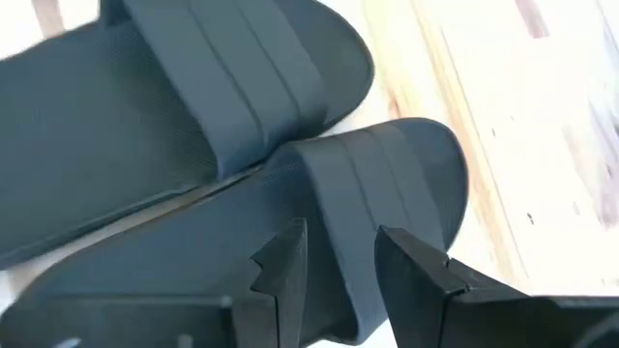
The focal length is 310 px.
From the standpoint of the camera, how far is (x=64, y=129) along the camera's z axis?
0.137 meters

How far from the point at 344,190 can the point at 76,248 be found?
0.426 feet

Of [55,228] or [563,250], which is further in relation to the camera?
[563,250]

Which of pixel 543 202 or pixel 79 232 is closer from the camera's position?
pixel 79 232

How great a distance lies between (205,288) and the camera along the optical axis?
0.452ft

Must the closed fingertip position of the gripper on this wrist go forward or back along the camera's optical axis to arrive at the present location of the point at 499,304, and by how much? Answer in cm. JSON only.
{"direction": "back", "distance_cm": 6.5}

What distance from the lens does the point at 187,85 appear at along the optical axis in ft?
0.396

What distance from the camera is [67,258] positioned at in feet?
0.415

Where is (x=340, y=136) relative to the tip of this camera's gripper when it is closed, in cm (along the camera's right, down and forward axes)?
(0.4, -3.7, 4.0)

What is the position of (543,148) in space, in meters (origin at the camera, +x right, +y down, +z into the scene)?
(0.204, -0.024, 0.273)

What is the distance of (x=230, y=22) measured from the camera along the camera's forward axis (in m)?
0.135

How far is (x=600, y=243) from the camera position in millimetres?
276

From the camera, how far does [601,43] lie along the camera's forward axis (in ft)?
1.073

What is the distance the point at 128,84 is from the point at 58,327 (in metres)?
0.139

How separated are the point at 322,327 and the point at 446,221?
0.100 metres

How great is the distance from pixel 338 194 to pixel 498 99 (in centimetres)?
21.2

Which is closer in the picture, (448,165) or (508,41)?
(448,165)

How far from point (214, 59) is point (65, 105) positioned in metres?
0.073

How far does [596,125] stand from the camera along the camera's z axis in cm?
30.2

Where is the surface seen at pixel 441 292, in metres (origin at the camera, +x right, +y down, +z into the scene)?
(0.025, 0.022, 0.060)

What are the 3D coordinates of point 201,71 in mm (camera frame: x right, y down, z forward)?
(-43, -42, 124)

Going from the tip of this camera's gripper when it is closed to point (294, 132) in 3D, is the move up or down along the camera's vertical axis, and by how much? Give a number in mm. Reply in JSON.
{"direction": "up", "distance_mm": 39}

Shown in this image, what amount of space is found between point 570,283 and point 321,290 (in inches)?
9.31

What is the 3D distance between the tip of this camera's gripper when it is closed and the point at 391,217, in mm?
43

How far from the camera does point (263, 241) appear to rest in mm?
151

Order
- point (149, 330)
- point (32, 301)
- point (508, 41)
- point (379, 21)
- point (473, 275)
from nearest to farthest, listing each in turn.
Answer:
point (149, 330)
point (473, 275)
point (32, 301)
point (379, 21)
point (508, 41)

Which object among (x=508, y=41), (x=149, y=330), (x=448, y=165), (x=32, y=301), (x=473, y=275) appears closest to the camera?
(x=149, y=330)
